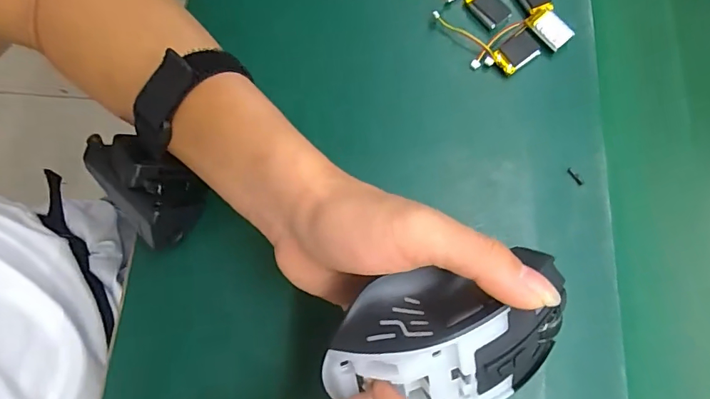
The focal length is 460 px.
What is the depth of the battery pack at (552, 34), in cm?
33.7
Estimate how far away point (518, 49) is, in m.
0.327
